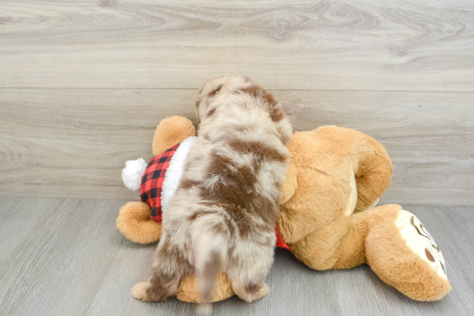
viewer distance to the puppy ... 45.1 cm.
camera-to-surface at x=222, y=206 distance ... 44.5 cm.
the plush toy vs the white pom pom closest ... The plush toy.
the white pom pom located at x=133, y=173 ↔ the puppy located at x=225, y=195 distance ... 21.7 cm.
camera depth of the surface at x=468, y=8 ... 56.7 cm.
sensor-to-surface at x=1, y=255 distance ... 60.0 cm.
